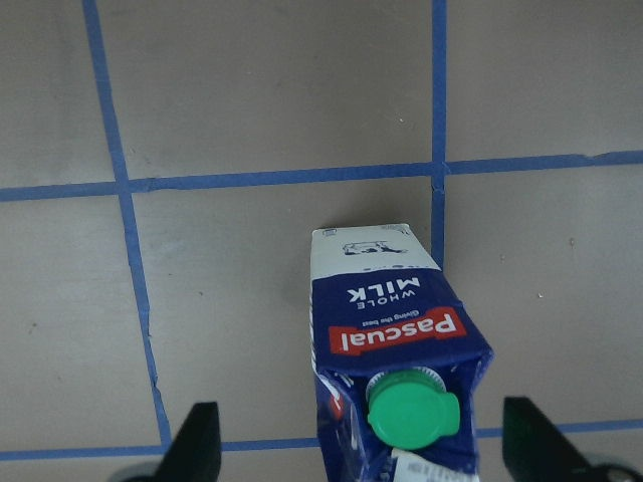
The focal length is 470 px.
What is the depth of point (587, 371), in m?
0.398
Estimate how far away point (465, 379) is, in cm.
18.7
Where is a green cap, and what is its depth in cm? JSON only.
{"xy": [412, 409], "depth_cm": 18.3}
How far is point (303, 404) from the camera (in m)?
0.408
